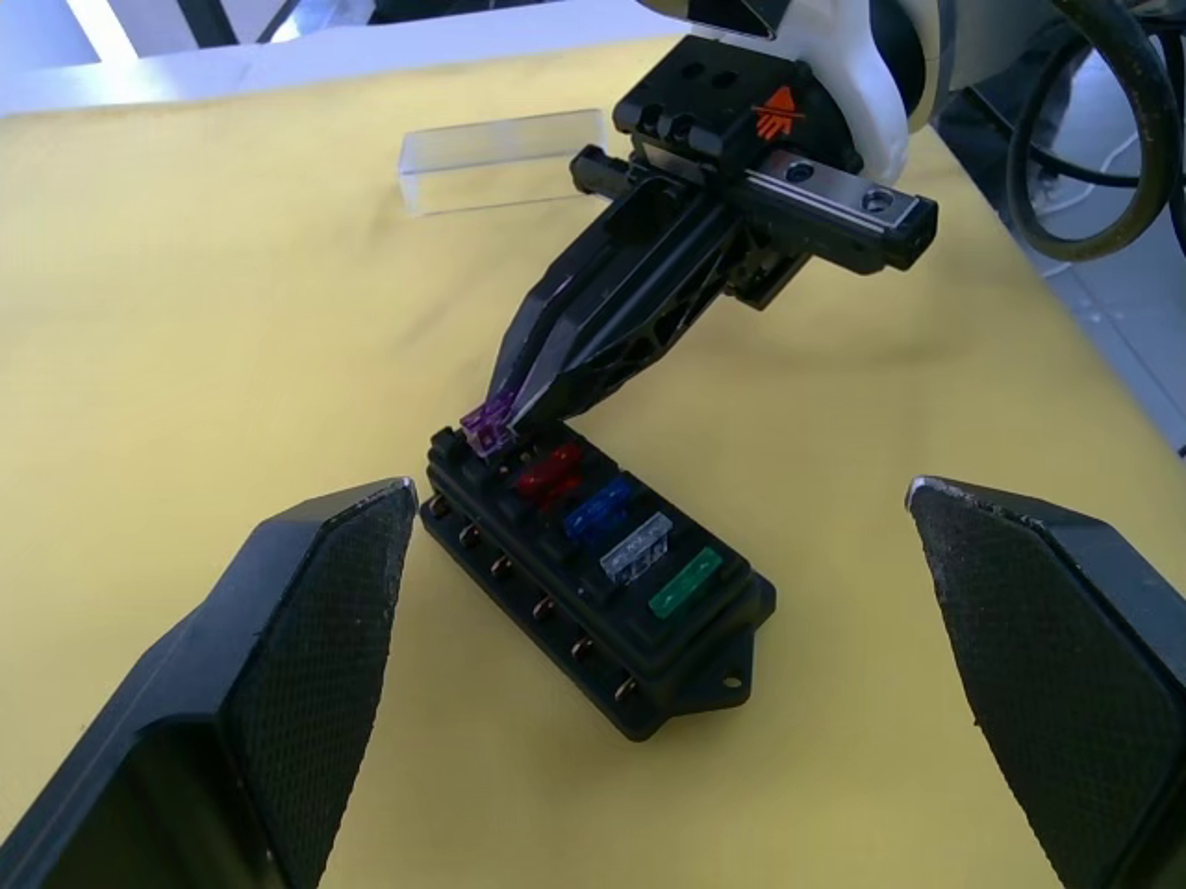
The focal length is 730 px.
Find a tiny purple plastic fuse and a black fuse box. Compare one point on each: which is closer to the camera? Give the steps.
Tiny purple plastic fuse: at (484, 426), depth ≈ 17.8 cm
Black fuse box: at (632, 597), depth ≈ 15.7 cm
Depths: 15.7 < 17.8
Closer to the camera: black fuse box
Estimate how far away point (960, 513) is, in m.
0.091
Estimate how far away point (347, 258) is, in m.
0.308
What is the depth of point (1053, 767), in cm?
7.2
